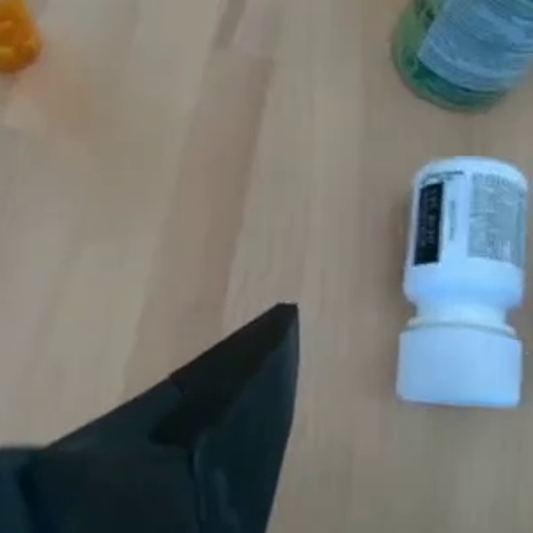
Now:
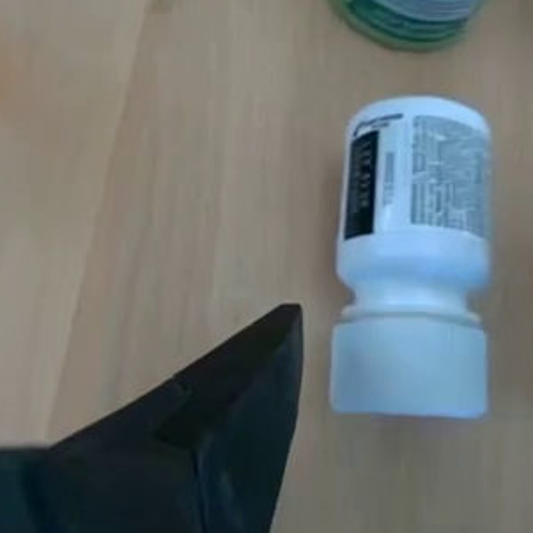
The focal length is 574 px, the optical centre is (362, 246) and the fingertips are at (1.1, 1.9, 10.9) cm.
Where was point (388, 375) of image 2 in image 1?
[444, 373]
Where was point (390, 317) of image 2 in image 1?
[446, 328]
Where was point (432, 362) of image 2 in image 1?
[478, 363]
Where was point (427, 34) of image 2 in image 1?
[476, 100]
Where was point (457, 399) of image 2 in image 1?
[497, 392]
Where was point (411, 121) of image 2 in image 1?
[470, 177]
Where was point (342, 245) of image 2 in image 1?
[410, 269]
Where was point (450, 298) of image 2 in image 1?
[493, 314]
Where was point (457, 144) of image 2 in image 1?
[503, 195]
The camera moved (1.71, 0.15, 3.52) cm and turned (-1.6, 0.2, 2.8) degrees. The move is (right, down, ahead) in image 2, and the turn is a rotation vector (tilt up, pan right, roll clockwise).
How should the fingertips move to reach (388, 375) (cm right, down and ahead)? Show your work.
Match in image 1: (444, 373)
Lens distortion: small
Corrected for the turn = (444, 373) rotated by (1.6, -0.2, -2.8) degrees = (447, 352)
Parallax in x = 447 - 388 = 59 px
Pixels from centre = 447 - 362 = 85 px
Depth = (focal length × move right - pixels from centre × move ahead) / parallax = (574 × 1.71 - 85 × 3.52) / 59 = (981.54 - 299.2) / 59 = 682.34 / 59 = 11.6 cm
Right of the camera = (x - centre x) × depth / focal length = (388 - 362) × 11.6 / 574 = 0.5 cm
Down from the camera = (y - centre y) × depth / focal length = (375 - 246) × 11.6 / 574 = 2.6 cm
From the fingertips = (right, down, depth) - fingertips = (0.5, 2.6, 11.6) - (1.1, 1.9, 10.9) = (-0.6, 0.7, 0.7) cm
If I closed now, would that point be between the fingertips? yes
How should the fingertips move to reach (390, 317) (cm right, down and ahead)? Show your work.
Match in image 1: (446, 328)
Lens distortion: small
Corrected for the turn = (446, 328) rotated by (1.6, -0.2, -2.8) degrees = (447, 308)
Parallax in x = 447 - 390 = 57 px
Pixels from centre = 447 - 362 = 85 px
Depth = (focal length × move right - pixels from centre × move ahead) / parallax = (574 × 1.71 - 85 × 3.52) / 57 = (981.54 - 299.2) / 57 = 682.34 / 57 = 12.0 cm
Right of the camera = (x - centre x) × depth / focal length = (390 - 362) × 12.0 / 574 = 0.6 cm
Down from the camera = (y - centre y) × depth / focal length = (317 - 246) × 12.0 / 574 = 1.5 cm
From the fingertips = (right, down, depth) - fingertips = (0.6, 1.5, 12.0) - (1.1, 1.9, 10.9) = (-0.5, -0.4, 1.1) cm
If I closed now, would that point be between the fingertips? maybe
